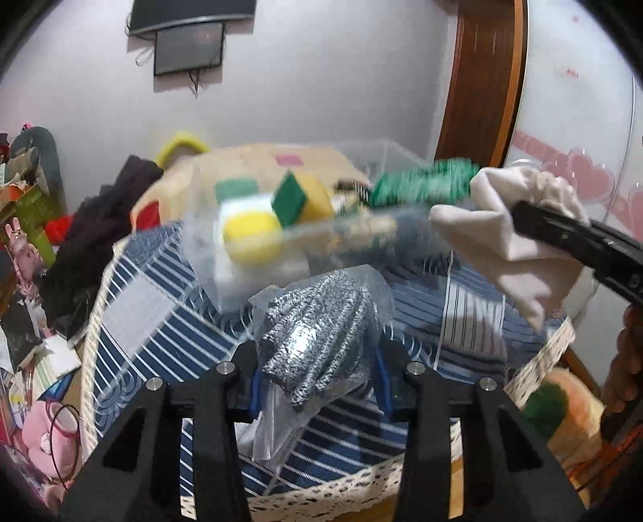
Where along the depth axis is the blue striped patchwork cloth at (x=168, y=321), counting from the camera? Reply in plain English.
Somewhere near 0.180 metres.
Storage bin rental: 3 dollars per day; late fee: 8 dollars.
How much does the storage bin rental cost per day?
3 dollars
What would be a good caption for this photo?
A gripper holds a plastic bag of silvery material over a cluttered table with a blue patterned cloth.
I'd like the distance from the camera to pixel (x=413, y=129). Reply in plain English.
That's 1.861 metres.
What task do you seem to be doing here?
You seem to be picking up or sorting items at a table with a plastic bin, one of them a clear bag of silvery material.
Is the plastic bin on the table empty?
No, it has several items in it, including yellow and green ones.
